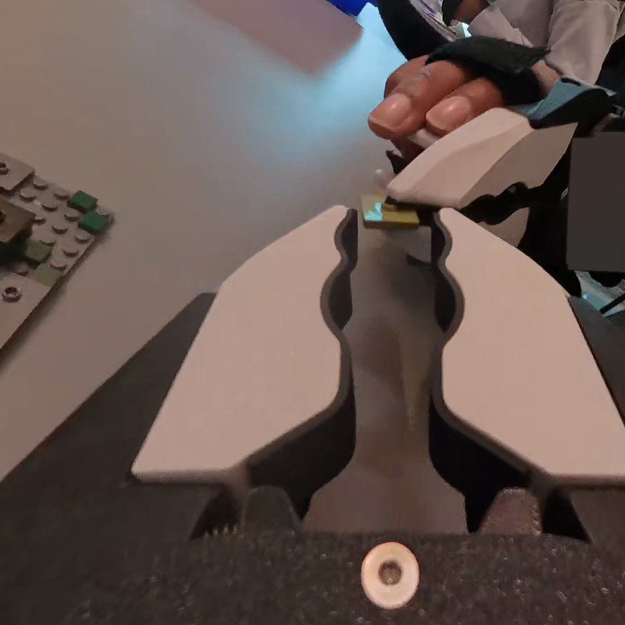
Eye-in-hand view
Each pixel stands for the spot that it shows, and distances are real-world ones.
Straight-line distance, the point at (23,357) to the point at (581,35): 1035 millimeters.
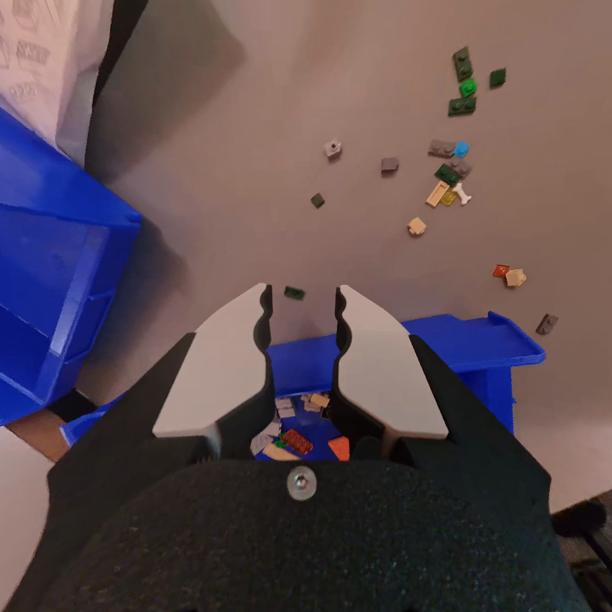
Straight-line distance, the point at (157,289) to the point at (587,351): 376 millimeters.
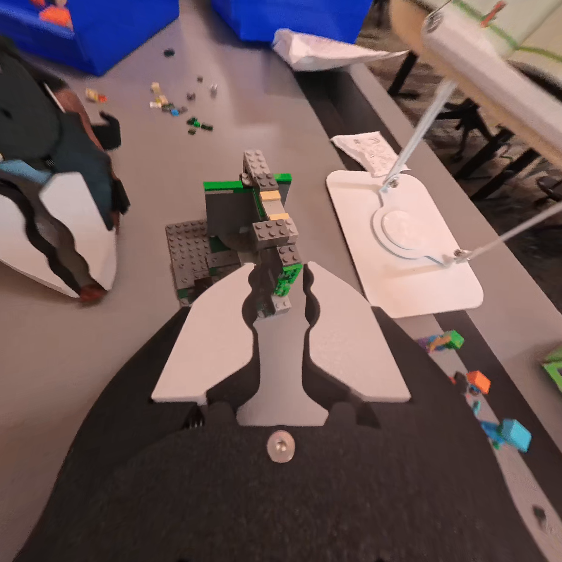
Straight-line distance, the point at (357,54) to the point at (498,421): 556 millimeters.
